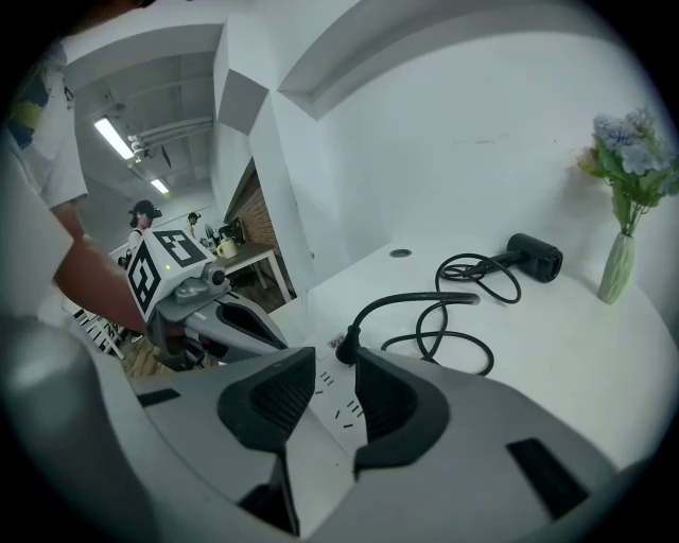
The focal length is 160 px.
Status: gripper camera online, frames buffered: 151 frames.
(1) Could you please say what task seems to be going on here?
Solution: Someone seems to be using grippers to handle a hair dryer's plug at a power strip.
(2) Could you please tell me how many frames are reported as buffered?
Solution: 151 frames
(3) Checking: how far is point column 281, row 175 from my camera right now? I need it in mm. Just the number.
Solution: 638
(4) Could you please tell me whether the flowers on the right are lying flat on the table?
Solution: No, they are upright.
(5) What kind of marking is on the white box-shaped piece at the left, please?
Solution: Black-and-white square marker patterns.
